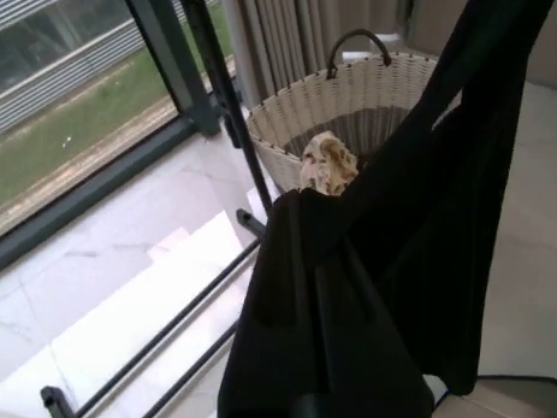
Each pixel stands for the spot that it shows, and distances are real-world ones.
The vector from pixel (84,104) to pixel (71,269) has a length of 52.4 centimeters.
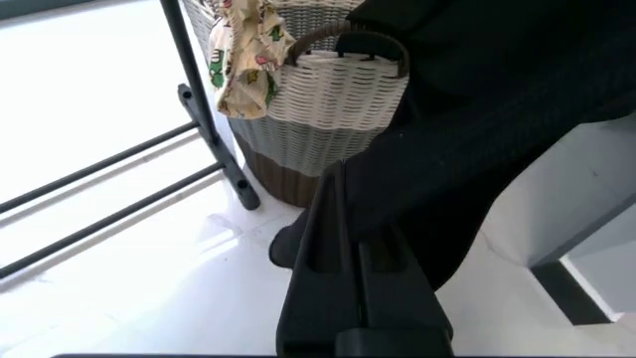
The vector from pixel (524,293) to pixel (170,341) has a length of 79.9 centimeters.
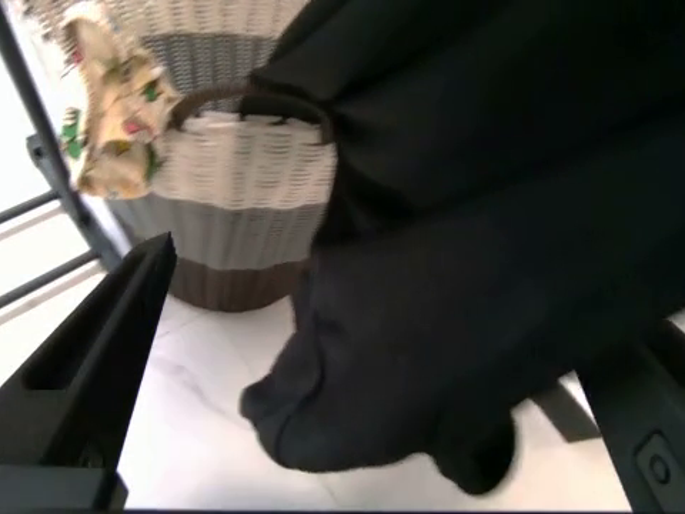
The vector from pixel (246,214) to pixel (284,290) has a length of 27.2 centimeters.
